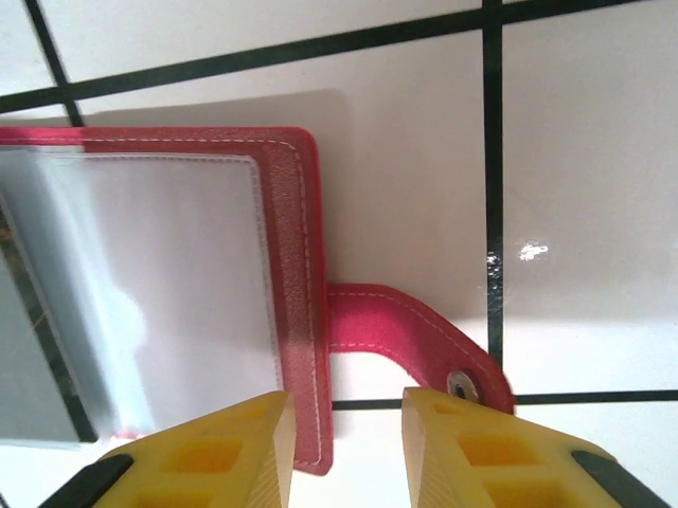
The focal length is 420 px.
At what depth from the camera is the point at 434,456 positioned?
6.3cm

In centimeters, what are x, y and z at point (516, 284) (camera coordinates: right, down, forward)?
(4.6, 0.7, 10.7)

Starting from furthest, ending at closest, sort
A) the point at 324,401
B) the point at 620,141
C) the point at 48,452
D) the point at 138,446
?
the point at 48,452 → the point at 324,401 → the point at 620,141 → the point at 138,446

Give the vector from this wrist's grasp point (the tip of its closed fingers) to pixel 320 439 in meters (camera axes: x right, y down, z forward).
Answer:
(-0.007, 0.020, 0.031)

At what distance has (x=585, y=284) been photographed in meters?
0.104

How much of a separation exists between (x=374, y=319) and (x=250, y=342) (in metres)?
0.035

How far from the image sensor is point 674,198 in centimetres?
9.4

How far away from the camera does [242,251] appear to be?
106mm

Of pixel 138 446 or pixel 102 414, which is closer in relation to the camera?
pixel 138 446

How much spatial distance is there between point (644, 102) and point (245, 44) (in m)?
0.086

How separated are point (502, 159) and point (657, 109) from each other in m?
0.032

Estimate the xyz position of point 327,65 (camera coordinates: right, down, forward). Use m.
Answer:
(-0.002, -0.042, 0.091)

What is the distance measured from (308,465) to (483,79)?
0.118 m

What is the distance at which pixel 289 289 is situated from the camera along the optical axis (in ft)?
0.352

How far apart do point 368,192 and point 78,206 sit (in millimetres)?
74

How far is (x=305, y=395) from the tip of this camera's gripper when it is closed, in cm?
2.9

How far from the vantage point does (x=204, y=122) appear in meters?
0.100

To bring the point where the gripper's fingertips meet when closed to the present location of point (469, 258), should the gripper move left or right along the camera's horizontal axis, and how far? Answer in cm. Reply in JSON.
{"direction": "right", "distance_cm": 3.1}

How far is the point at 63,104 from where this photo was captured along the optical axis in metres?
0.102

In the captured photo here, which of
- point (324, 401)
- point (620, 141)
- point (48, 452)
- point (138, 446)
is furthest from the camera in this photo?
point (48, 452)

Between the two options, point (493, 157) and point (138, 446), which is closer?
point (138, 446)

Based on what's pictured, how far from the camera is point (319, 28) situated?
8.9cm

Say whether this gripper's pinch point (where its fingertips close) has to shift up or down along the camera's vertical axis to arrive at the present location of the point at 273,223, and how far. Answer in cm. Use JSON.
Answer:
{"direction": "up", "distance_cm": 4.3}

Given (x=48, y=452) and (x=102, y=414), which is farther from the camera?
(x=48, y=452)

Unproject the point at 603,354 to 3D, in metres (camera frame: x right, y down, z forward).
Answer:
(0.071, 0.026, 0.111)

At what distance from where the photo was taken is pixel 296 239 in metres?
0.100

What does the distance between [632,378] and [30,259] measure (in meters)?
0.167
